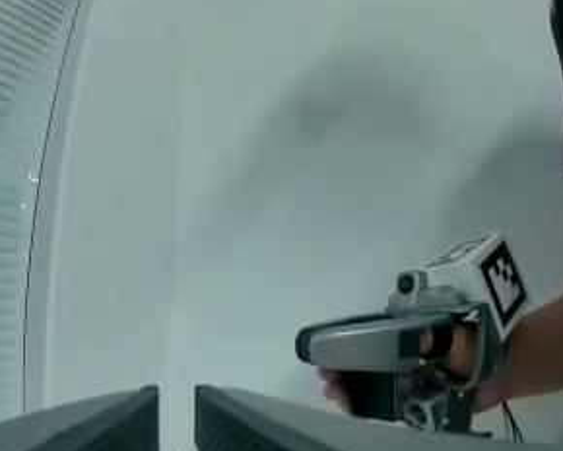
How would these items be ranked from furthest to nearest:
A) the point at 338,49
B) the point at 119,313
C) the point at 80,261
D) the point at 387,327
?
the point at 338,49
the point at 119,313
the point at 80,261
the point at 387,327

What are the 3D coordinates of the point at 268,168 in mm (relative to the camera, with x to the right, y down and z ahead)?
(-21, -109, 567)

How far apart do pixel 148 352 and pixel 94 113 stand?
18.66 inches

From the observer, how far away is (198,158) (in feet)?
2.047

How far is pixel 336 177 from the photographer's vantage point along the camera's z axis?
525 mm

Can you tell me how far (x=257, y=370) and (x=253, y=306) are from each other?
115mm

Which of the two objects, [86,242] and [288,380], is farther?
[288,380]

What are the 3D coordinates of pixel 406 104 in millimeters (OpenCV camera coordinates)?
(223, -204, 508)

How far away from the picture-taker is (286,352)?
19.21 inches

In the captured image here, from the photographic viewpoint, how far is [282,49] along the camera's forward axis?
61.2 centimetres

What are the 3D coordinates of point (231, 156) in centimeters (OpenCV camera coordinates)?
(-9.7, -14.3, 59.8)

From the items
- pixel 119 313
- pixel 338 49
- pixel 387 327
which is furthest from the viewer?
pixel 338 49

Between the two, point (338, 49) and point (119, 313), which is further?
point (338, 49)

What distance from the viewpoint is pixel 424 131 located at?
1.613ft

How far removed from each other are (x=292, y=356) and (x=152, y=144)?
49.8 centimetres

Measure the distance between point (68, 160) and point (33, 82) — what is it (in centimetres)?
14.2

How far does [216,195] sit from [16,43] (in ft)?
1.509

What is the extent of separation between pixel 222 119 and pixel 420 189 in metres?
0.410

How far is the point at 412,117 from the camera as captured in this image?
0.502m

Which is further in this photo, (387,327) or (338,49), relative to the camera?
(338,49)

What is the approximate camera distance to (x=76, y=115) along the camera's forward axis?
0.396 m

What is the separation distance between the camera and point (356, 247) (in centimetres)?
49.1

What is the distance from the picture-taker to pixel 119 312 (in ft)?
1.460
